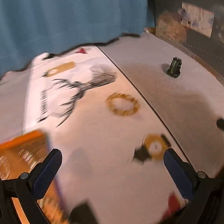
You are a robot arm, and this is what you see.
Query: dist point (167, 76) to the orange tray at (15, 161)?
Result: 49.1 centimeters
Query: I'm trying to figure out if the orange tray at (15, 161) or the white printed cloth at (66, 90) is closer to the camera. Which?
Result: The orange tray
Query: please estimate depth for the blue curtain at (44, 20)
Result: 31.2 centimeters
